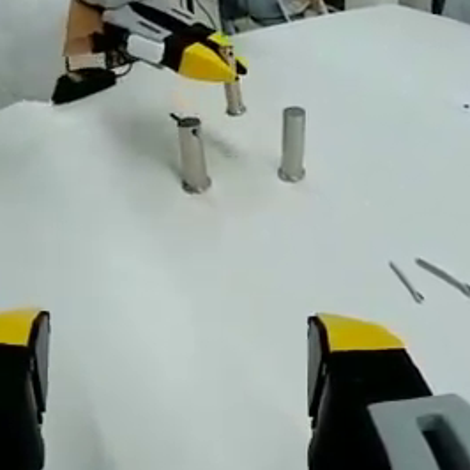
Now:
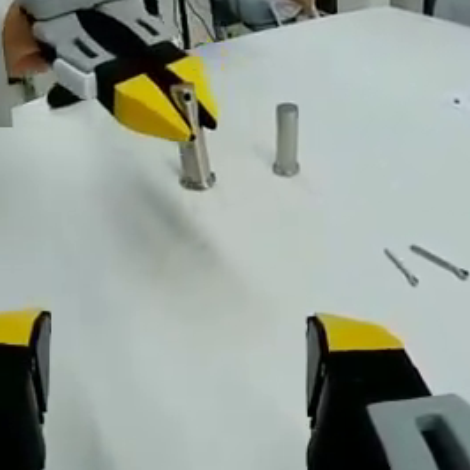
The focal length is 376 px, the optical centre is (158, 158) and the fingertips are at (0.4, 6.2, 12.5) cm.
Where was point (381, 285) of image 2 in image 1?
[386, 298]
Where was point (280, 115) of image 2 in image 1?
[286, 119]
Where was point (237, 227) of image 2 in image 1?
[241, 232]
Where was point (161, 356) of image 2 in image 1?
[160, 364]
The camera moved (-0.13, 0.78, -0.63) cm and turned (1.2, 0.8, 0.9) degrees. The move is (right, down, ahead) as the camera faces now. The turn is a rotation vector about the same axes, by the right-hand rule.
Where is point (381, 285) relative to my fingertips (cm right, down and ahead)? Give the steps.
Same point in image 1: (386, 298)
Lens distortion: too large to triangulate
Depth ~ 20.6 cm
Right of the camera ~ 14.8 cm
Down from the camera ~ 8.4 cm
Offset = (right, down, depth) - fingertips = (14.8, 8.4, 20.6) - (0.4, 6.2, 12.5) = (14.4, 2.2, 8.1) cm
Between the fingers? no
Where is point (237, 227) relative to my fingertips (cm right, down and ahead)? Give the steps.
Same point in image 1: (241, 232)
Lens distortion: small
Corrected for the turn = (241, 232) rotated by (-1.2, -0.8, -0.9) degrees = (237, 239)
Shift in y = 239 - 227 = 12 px
Pixels from centre = 239 - 158 = 81 px
Depth = (focal length * move down - pixels from centre * move ahead) / shift = (376 * 0.78 - 81 * (-0.63)) / 12 = (293.28 - (-51.03)) / 12 = 344.31 / 12 = 28.7 cm
Right of the camera ~ 6.3 cm
Down from the camera ~ 5.4 cm
Offset = (right, down, depth) - fingertips = (6.3, 5.4, 28.7) - (0.4, 6.2, 12.5) = (5.9, -0.8, 16.2) cm
Between the fingers? no
